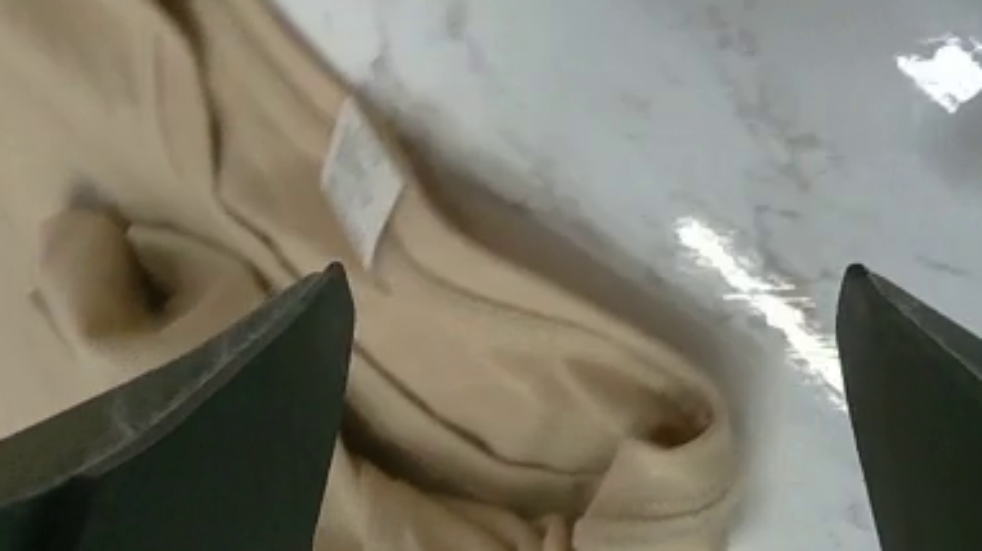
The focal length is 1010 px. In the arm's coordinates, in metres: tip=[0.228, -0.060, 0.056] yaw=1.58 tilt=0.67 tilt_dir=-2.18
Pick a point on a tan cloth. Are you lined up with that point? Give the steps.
Tan cloth: pixel (60, 96)
Going straight down, the gripper lands at: (737, 162)
Offset right in the image ≈ -0.205 m
Offset up in the image ≈ -0.030 m (measured in the arm's xy plane; from this camera angle, the point appears above the landing spot)
Image right, in the arm's axes = (cos(yaw), sin(yaw)) = (cos(1.58), sin(1.58)) = (-0.009, 1.000)
Image up, in the arm's axes = (-sin(yaw), cos(yaw)) = (-1.000, -0.009)
Move = offset right × image right + offset up × image up = -0.205 × (-0.009, 1.000) + (-0.030) × (-1.000, -0.009) = (0.032, -0.205) m
Goal = tip + move = (0.228, -0.060) + (0.032, -0.205) = (0.260, -0.265) m
Length of the move = √(0.032² + (-0.205)²) = 0.207 m
Lined up (within 0.02 m)? 0.207 ≥ 0.02, so no
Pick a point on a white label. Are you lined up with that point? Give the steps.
White label: pixel (362, 180)
Going straight down, the gripper lands at: (737, 162)
Offset right in the image ≈ -0.085 m
Offset up in the image ≈ -0.023 m
Image right, in the arm's axes = (cos(yaw), sin(yaw)) = (cos(1.58), sin(1.58)) = (-0.009, 1.000)
Image up, in the arm's axes = (-sin(yaw), cos(yaw)) = (-1.000, -0.009)
Move = offset right × image right + offset up × image up = -0.085 × (-0.009, 1.000) + (-0.023) × (-1.000, -0.009) = (0.024, -0.085) m
Goal = tip + move = (0.228, -0.060) + (0.024, -0.085) = (0.252, -0.145) m
Length of the move = √(0.024² + (-0.085)²) = 0.088 m
Lined up (within 0.02 m)? 0.088 ≥ 0.02, so no
